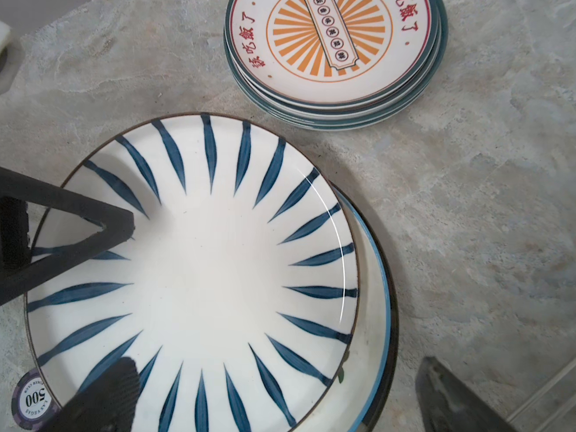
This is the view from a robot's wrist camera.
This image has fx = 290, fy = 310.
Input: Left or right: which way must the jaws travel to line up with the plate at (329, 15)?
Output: right
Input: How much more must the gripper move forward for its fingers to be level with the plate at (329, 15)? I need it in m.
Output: 0.254
